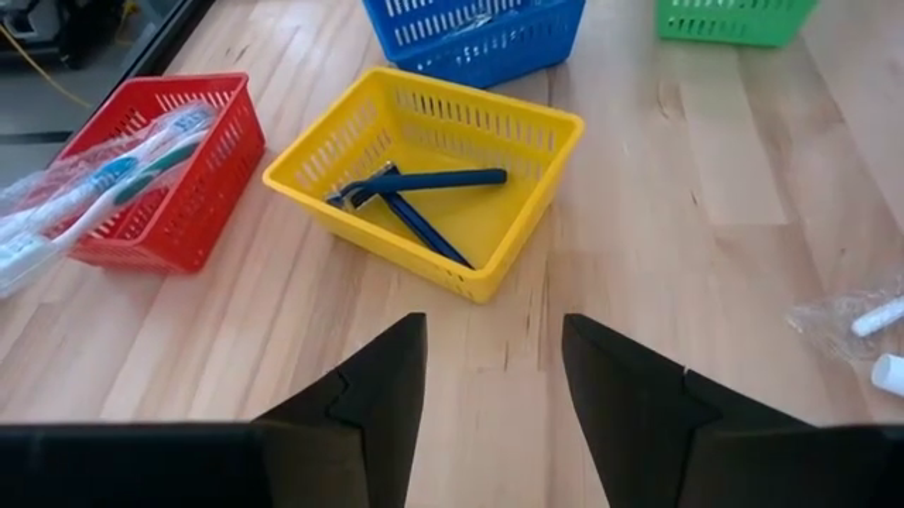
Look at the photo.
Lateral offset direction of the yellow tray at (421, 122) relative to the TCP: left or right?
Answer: left
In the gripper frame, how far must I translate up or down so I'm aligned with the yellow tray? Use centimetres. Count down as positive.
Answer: -3.6
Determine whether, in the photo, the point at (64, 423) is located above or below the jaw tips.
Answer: below
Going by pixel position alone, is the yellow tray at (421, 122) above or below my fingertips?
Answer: above
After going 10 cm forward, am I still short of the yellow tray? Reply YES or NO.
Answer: YES
